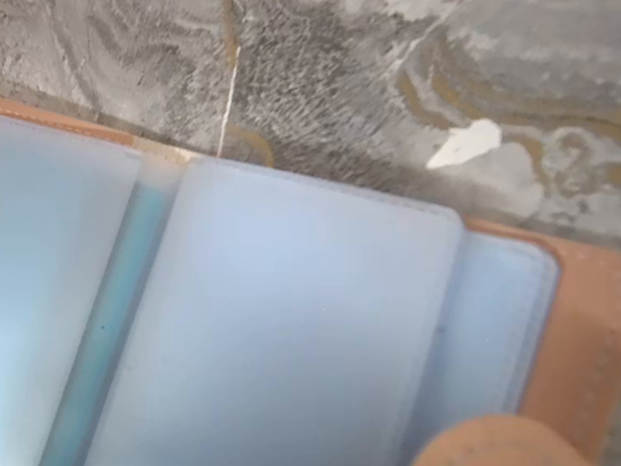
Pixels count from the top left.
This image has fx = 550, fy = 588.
Between the spot at pixel 366,431 and the spot at pixel 542,148, which is nearer the lens?
=> the spot at pixel 366,431
From the camera, how far is the spot at pixel 522,155 in mm? No need to be exact. Spell it out.
=> one hundred twenty-five millimetres
Camera distance of the thin teal card at 97,350 in mm? No need to be exact. Spell it out.
=> one hundred fifteen millimetres
Guess how far the spot at pixel 235,151 is from the lens. Measure in mm. No need to be exact. Spell it out.
=> one hundred thirty-four millimetres
distance from camera to the spot at pixel 423,180 in mm? No need to be exact. Spell it out.
=> one hundred twenty-six millimetres
The thin teal card at 97,350 and the spot at pixel 150,358: distance in mm? No need to be exact. Spell it out.
=> seventeen millimetres
